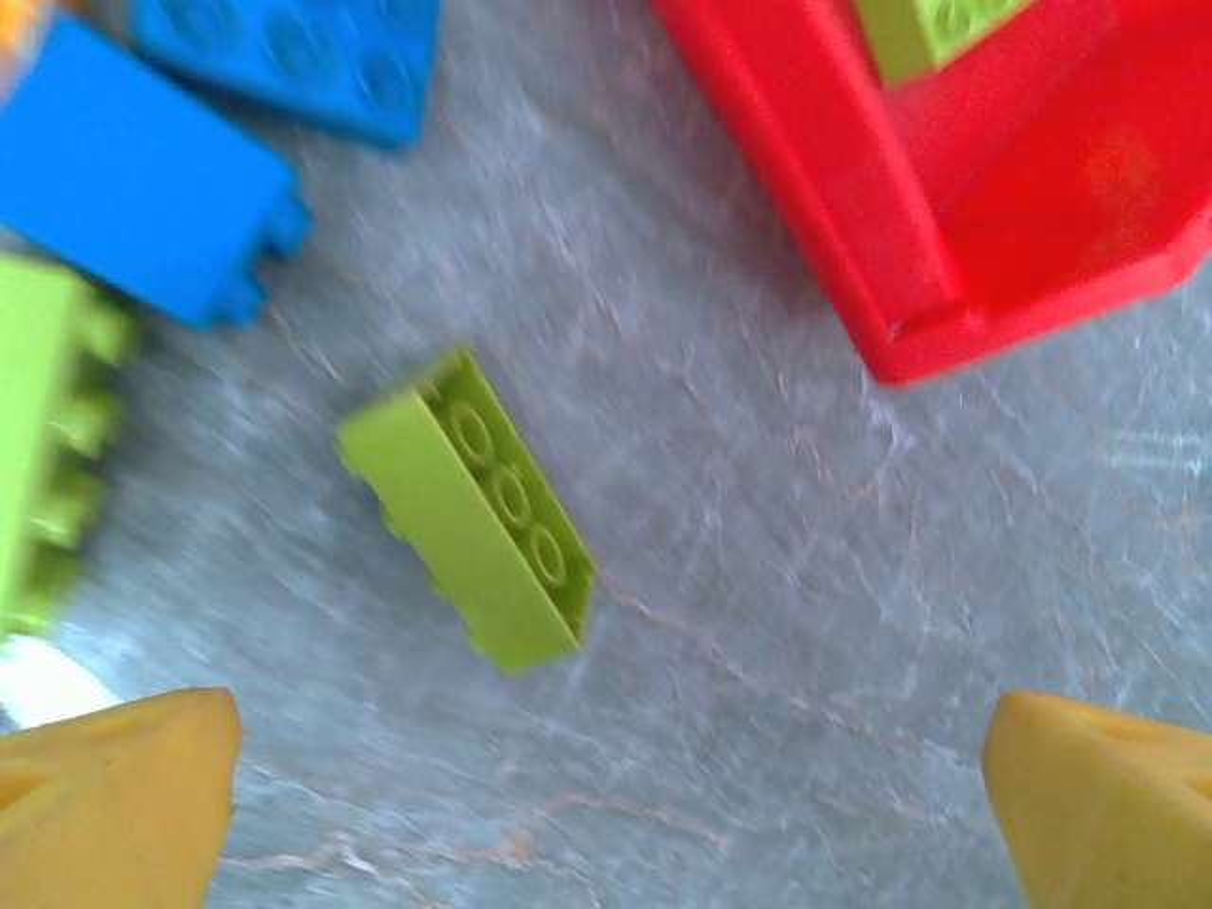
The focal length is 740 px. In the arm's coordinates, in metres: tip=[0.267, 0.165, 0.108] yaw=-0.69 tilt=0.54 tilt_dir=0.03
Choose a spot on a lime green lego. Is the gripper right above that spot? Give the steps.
Lime green lego: at (915, 36)
Where the gripper would land: (490, 595)
Gap right in the image ≈ 0.118 m
Gap up in the image ≈ 0.131 m
Image right, in the arm's axes = (cos(yaw), sin(yaw)) = (cos(-0.69), sin(-0.69)) = (0.771, -0.637)
Image up, in the arm's axes = (-sin(yaw), cos(yaw)) = (0.637, 0.771)
Move = gap right × image right + gap up × image up = 0.118 × (0.771, -0.637) + 0.131 × (0.637, 0.771) = (0.174, 0.026) m
New position = tip + move = (0.267, 0.165) + (0.174, 0.026) = (0.441, 0.191) m
Distance to move = √(0.174² + 0.026²) = 0.176 m
Lined up (within 0.02 m)? 0.176 ≥ 0.02, so no
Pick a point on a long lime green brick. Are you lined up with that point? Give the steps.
Long lime green brick: at (464, 493)
Where the gripper would land: (490, 595)
Gap right in the image ≈ -0.006 m
Gap up in the image ≈ 0.021 m
Image right, in the arm's axes = (cos(yaw), sin(yaw)) = (cos(-0.69), sin(-0.69)) = (0.771, -0.637)
Image up, in the arm's axes = (-sin(yaw), cos(yaw)) = (0.637, 0.771)
Move = gap right × image right + gap up × image up = -0.006 × (0.771, -0.637) + 0.021 × (0.637, 0.771) = (0.009, 0.020) m
New position = tip + move = (0.267, 0.165) + (0.009, 0.020) = (0.276, 0.185) m
Distance to move = √(0.009² + 0.020²) = 0.022 m
Lined up (within 0.02 m)? 0.022 ≥ 0.02, so no
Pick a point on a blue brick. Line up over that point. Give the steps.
Blue brick: at (338, 65)
Where the gripper would land: (490, 595)
Gap right in the image ≈ -0.025 m
Gap up in the image ≈ 0.101 m
Image right, in the arm's axes = (cos(yaw), sin(yaw)) = (cos(-0.69), sin(-0.69)) = (0.771, -0.637)
Image up, in the arm's axes = (-sin(yaw), cos(yaw)) = (0.637, 0.771)
Move = gap right × image right + gap up × image up = -0.025 × (0.771, -0.637) + 0.101 × (0.637, 0.771) = (0.045, 0.094) m
New position = tip + move = (0.267, 0.165) + (0.045, 0.094) = (0.312, 0.259) m
Distance to move = √(0.045² + 0.094²) = 0.104 m
Lined up to begin with (within 0.02 m)? 0.104 ≥ 0.02, so no
